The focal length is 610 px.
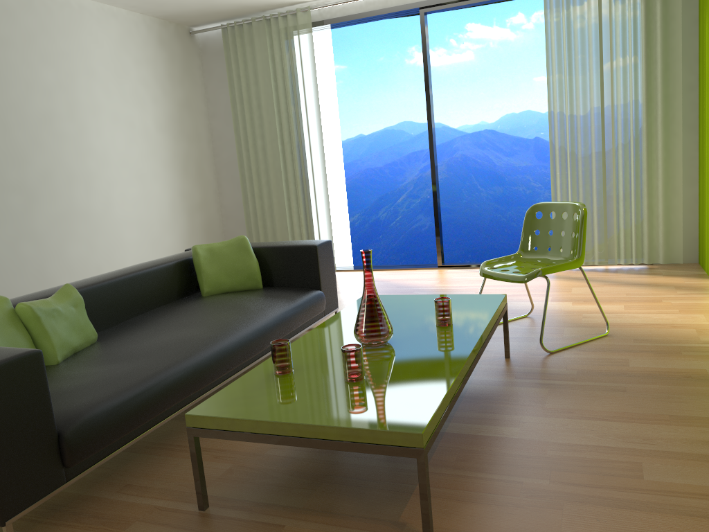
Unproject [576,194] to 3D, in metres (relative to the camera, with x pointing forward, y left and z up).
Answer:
(5.31, -1.92, 0.62)

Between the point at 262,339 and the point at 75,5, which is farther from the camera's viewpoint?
the point at 75,5

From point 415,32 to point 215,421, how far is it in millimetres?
10851

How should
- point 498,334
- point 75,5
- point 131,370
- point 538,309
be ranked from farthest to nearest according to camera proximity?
point 75,5
point 538,309
point 498,334
point 131,370

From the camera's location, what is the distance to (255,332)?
307 centimetres

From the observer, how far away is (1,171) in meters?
4.33

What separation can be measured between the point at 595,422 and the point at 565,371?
1.91ft

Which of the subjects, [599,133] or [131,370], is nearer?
[131,370]

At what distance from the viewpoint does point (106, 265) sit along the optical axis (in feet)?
17.1

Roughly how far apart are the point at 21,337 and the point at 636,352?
2.91 meters

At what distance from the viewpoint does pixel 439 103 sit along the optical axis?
11.7 metres

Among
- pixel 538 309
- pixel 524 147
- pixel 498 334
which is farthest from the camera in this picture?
pixel 524 147

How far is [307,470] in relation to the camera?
2275 millimetres

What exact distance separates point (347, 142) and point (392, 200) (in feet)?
4.70

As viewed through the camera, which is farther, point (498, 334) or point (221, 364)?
point (498, 334)

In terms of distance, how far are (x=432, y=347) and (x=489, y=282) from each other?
9.28 feet

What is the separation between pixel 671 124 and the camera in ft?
16.2

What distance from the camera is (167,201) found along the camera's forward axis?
596 centimetres

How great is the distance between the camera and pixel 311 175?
20.3 feet

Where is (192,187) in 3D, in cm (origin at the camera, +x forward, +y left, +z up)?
(634, 167, 81)

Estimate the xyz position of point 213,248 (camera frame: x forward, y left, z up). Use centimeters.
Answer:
(389, 89, 11)

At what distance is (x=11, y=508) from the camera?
1.84 meters

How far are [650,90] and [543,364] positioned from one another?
2986 millimetres
